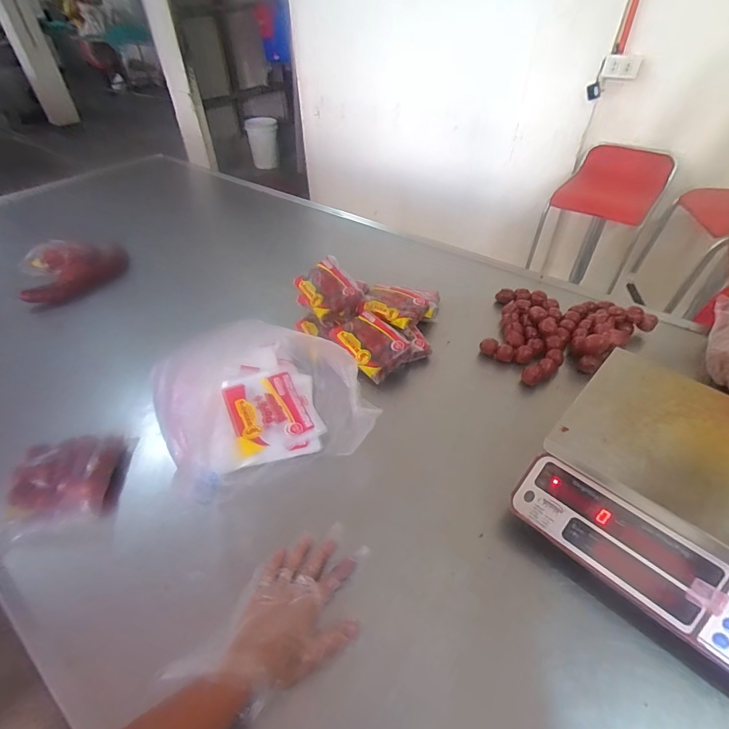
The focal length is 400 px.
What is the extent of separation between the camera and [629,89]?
1585mm

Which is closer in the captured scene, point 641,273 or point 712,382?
point 712,382

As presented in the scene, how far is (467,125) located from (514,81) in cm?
31.3

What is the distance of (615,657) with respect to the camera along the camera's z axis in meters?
0.43

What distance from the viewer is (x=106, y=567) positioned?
48.5 centimetres

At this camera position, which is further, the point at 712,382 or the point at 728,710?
the point at 712,382

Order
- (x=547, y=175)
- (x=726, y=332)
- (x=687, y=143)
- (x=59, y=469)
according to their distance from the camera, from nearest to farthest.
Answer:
1. (x=59, y=469)
2. (x=726, y=332)
3. (x=687, y=143)
4. (x=547, y=175)

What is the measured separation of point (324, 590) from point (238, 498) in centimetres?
17.4

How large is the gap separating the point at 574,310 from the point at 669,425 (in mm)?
392

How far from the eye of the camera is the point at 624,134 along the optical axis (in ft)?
5.49

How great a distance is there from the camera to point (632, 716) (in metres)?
0.40

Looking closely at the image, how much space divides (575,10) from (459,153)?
2.598 ft

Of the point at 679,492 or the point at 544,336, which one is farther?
the point at 544,336

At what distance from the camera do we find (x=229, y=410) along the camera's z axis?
0.64 m

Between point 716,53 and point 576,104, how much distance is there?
48.0cm

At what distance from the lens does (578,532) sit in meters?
0.48

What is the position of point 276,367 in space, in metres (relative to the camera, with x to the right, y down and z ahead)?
(-0.159, 0.005, 0.715)

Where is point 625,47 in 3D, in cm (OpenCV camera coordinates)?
(101.2, -122.6, 153.4)

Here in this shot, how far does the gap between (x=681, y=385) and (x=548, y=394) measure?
19.8 cm

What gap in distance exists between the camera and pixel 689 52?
1.41 metres

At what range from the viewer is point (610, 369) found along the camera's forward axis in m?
0.60

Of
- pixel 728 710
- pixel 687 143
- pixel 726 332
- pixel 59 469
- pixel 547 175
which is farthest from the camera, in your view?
pixel 547 175

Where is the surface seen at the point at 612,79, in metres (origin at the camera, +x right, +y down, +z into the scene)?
(1.005, -1.155, 1.604)
